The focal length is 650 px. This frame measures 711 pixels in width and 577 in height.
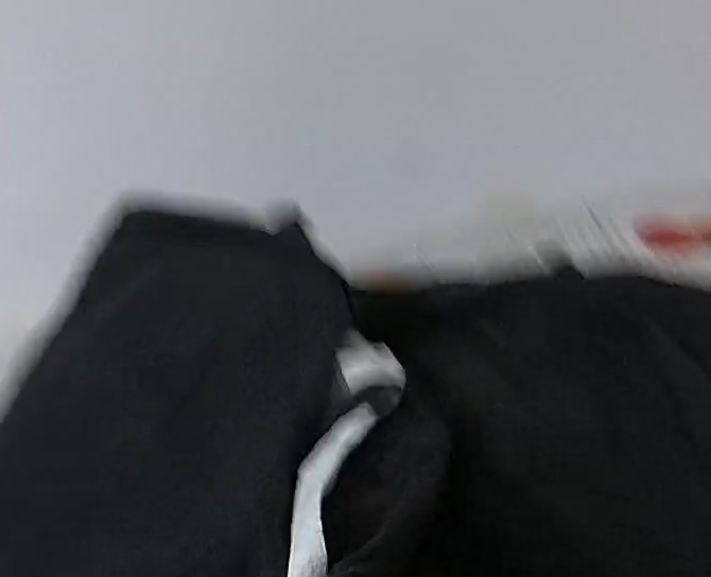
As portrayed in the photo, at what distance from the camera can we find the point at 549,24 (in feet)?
1.435

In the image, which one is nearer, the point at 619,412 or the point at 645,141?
the point at 619,412

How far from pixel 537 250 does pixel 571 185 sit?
8.3cm

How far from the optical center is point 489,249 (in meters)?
0.465

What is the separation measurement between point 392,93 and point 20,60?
1.005ft

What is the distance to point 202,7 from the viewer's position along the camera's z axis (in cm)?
46.2

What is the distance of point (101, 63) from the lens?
1.591 feet

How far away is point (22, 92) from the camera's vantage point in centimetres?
49.6

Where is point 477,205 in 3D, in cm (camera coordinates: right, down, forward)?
(9.5, -6.8, 51.0)

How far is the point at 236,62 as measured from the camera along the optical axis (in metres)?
0.480

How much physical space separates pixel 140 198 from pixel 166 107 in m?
0.082

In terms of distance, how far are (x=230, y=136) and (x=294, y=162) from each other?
5.4 cm

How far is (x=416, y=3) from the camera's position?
1.462ft

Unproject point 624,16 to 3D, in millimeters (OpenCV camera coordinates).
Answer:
(194, -208, 423)

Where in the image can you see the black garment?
(123, 479)

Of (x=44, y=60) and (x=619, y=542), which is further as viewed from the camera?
(x=44, y=60)

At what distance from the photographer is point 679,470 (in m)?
0.205

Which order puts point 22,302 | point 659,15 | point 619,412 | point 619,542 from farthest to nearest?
1. point 22,302
2. point 659,15
3. point 619,412
4. point 619,542
